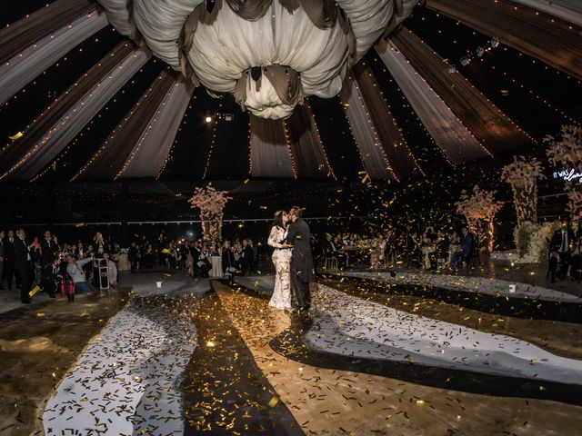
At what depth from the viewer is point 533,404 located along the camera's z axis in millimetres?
2764

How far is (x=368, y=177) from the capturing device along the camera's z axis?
15023 millimetres

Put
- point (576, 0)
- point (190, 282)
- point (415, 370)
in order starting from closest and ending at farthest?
point (415, 370) < point (576, 0) < point (190, 282)

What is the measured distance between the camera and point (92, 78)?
6.96 metres

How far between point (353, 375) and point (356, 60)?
3.50 metres

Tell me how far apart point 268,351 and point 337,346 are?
692mm

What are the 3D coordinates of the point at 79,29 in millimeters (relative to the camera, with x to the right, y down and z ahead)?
(-2686, -2397, 5367)

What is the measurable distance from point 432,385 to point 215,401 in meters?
1.59

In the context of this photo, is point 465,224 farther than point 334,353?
Yes

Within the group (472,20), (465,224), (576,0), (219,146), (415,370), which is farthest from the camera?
(465,224)

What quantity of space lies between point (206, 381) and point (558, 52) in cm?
572

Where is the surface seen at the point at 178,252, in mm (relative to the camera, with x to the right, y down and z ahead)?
(-3973, 1238, 14945)

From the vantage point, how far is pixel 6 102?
7.09 metres

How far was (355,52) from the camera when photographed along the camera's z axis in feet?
15.6

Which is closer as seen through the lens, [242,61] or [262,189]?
[242,61]

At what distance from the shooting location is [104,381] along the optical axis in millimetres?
3414

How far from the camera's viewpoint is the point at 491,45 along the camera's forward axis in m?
6.32

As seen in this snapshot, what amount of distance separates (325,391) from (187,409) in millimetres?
978

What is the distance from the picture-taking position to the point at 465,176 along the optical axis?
12.4 metres

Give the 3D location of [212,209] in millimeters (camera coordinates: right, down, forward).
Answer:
(-2638, -290, 14172)

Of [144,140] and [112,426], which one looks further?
[144,140]

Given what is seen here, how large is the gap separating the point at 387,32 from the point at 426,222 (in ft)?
41.1

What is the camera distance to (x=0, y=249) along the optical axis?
353 inches
